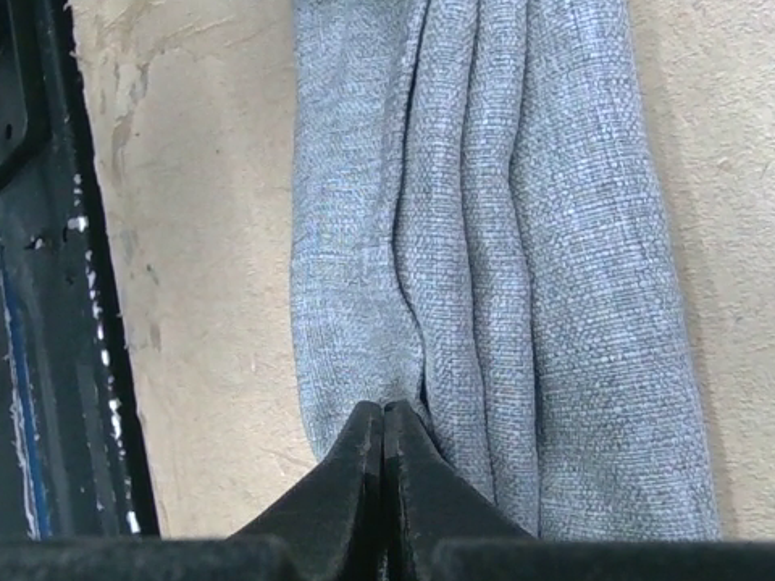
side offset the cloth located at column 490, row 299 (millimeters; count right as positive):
+20
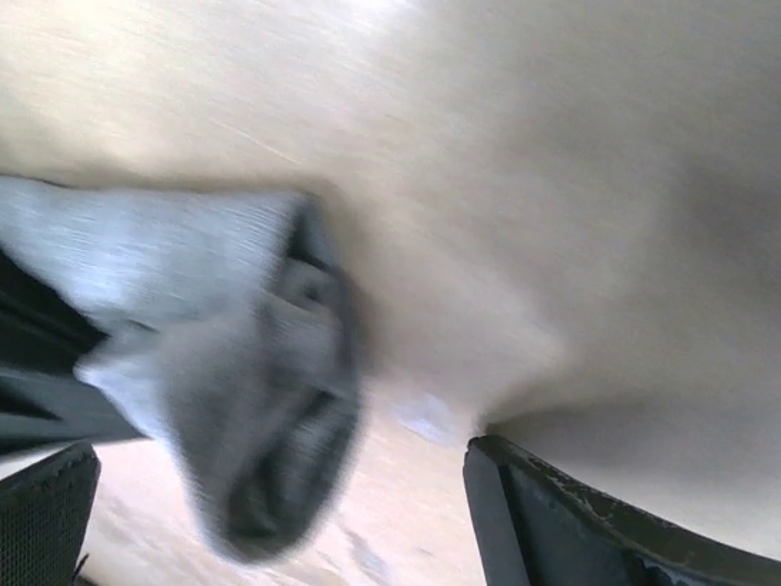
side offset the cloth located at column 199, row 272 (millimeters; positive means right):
-19
